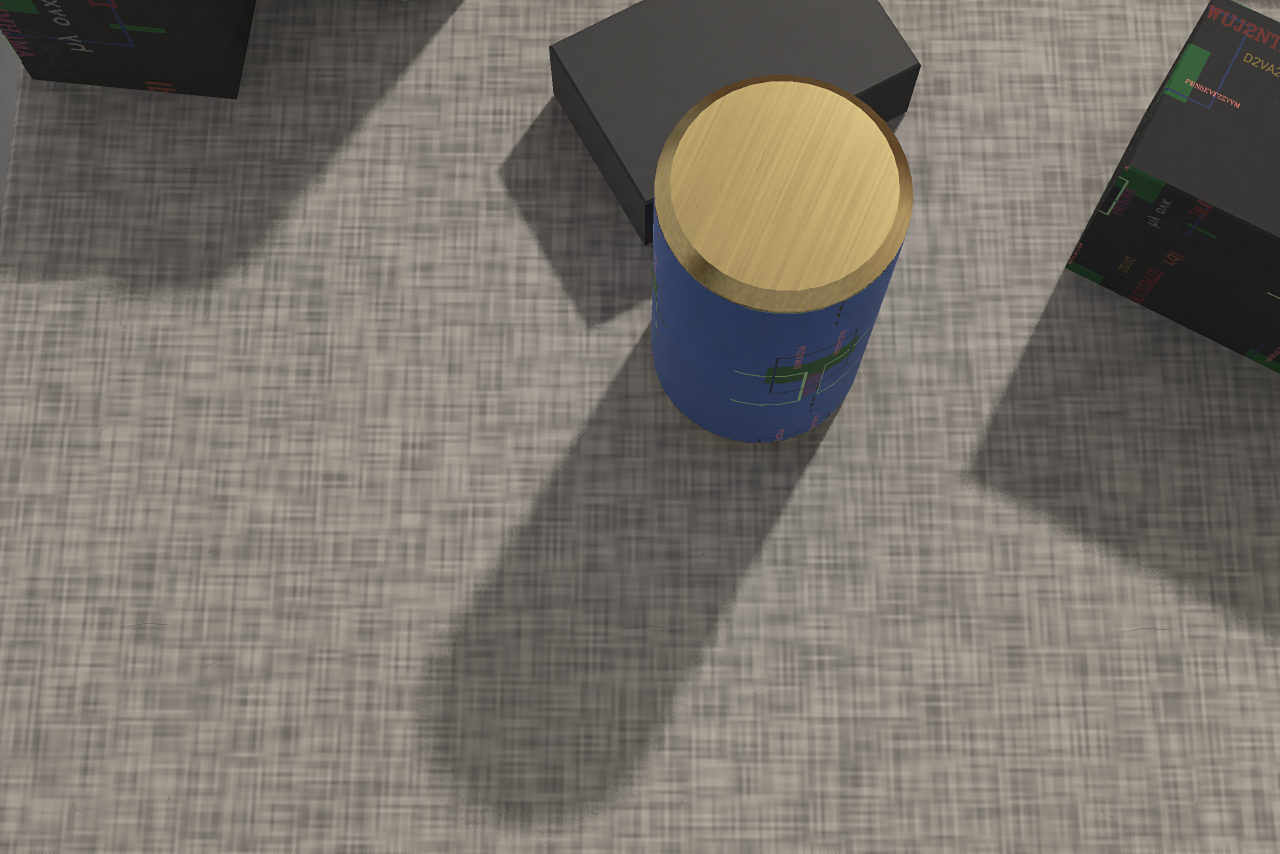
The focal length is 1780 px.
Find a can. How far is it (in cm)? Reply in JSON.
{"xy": [772, 253], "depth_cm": 44.3}
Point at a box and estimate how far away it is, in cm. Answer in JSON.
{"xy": [702, 53], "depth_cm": 56.0}
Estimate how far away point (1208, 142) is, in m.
0.504
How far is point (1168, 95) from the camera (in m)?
0.508
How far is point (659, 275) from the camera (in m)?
0.480
